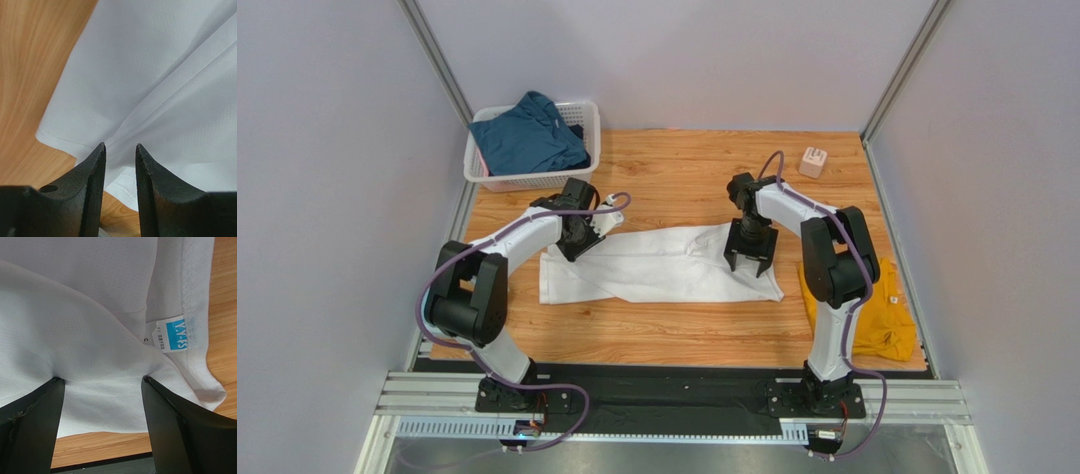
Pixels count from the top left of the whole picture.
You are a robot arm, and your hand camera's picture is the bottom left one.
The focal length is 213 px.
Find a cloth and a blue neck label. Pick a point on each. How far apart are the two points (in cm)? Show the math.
Cloth: at (17, 326), depth: about 11.5 cm
Blue neck label: at (176, 334), depth: about 12.5 cm
Difference across the image: about 9.0 cm
Depth difference = 12.5 - 11.5 = 1.0 cm
Total distance = sqrt(difference across the image^2 + depth difference^2) = sqrt(9.0^2 + 1.0^2) = 9.1 cm
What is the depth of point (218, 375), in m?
0.167
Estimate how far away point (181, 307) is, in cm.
11.2
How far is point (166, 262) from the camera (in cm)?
9.3
